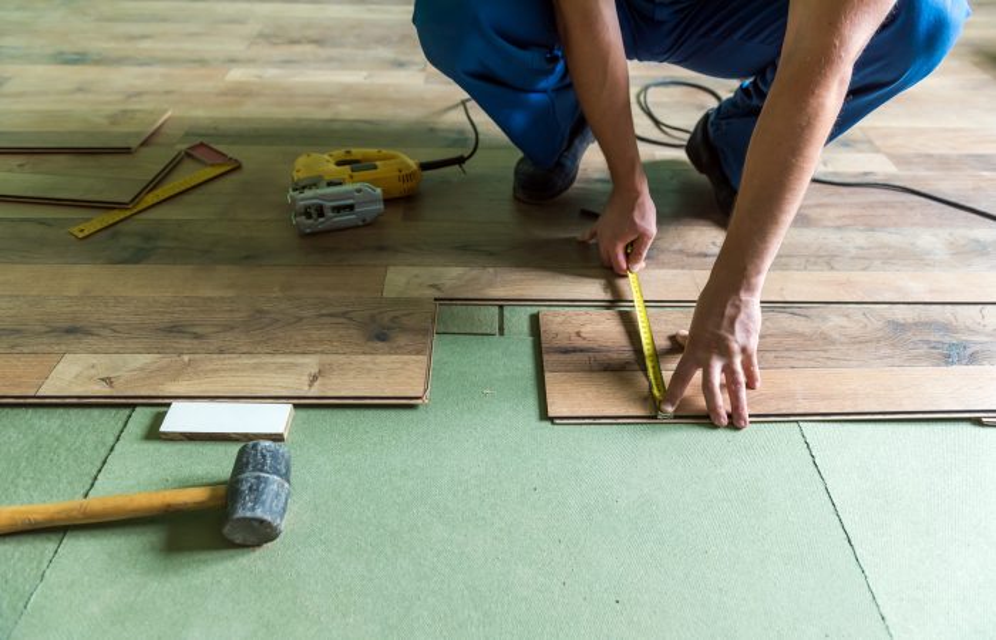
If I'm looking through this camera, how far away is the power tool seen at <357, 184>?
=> Approximately 5.5 ft.
